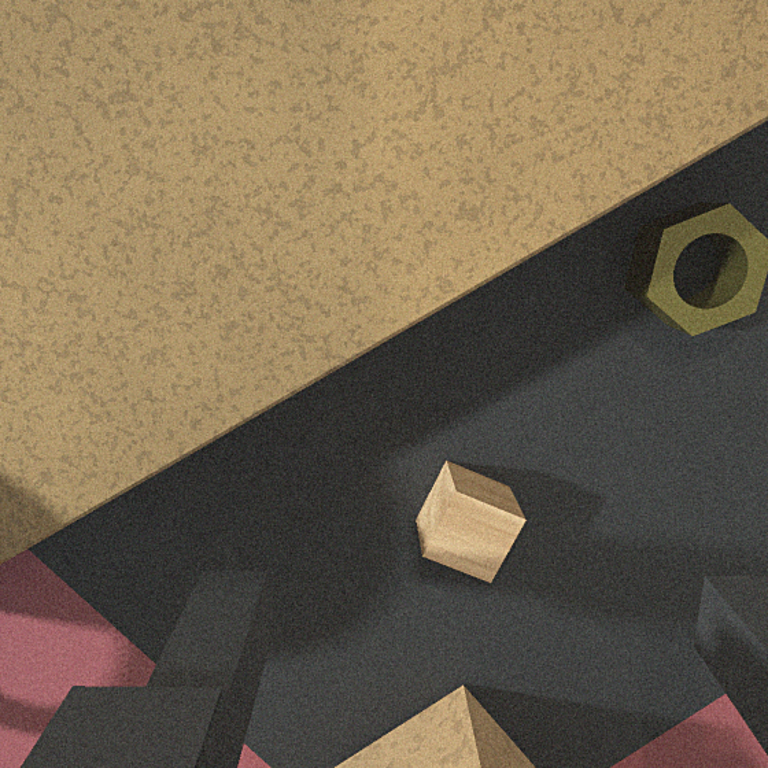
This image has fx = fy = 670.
Side offset from my fingertips to the nut? Answer in a sentence.

The horizontal offset in the image from the tool tip to the nut is 5.9 centimeters to the right.

Side offset from my fingertips to the block at column 469, row 521? Answer in a sentence.

The horizontal offset in the image from the tool tip to the block at column 469, row 521 is 0.1 centimeters to the left.

Side offset from my fingertips to the point at column 316, row 405? Answer in a sentence.

The horizontal offset in the image from the tool tip to the point at column 316, row 405 is 3.9 centimeters to the left.

Side offset from my fingertips to the point at column 746, row 184? Answer in a sentence.

The horizontal offset in the image from the tool tip to the point at column 746, row 184 is 6.4 centimeters to the right.

Side offset from my fingertips to the point at column 730, row 493? Answer in a sentence.

The horizontal offset in the image from the tool tip to the point at column 730, row 493 is 7.1 centimeters to the right.

Would the point at column 746, row 184 remain out ahead of the end effector after it moves 9 centimeters forward?

No.

